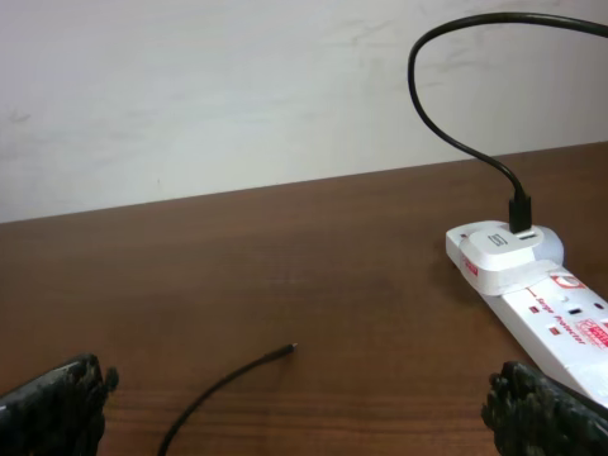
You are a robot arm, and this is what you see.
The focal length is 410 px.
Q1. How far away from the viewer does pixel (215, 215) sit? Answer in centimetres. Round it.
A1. 59 cm

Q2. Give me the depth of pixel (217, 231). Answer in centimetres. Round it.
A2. 55 cm

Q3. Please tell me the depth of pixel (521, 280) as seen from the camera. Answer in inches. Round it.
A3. 12 in

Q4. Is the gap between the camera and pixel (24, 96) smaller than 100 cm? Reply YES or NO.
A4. YES

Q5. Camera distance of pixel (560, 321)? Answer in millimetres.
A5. 274 mm

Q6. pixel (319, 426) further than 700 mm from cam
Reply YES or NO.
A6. NO

